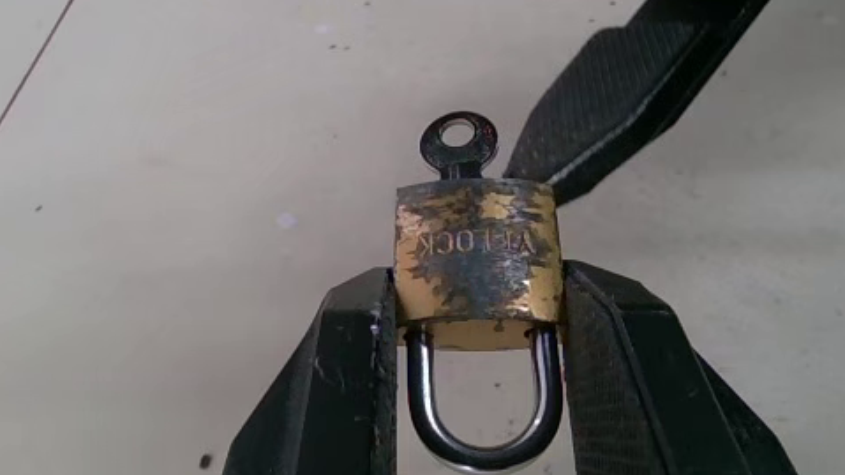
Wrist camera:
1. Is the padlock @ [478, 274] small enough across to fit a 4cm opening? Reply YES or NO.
YES
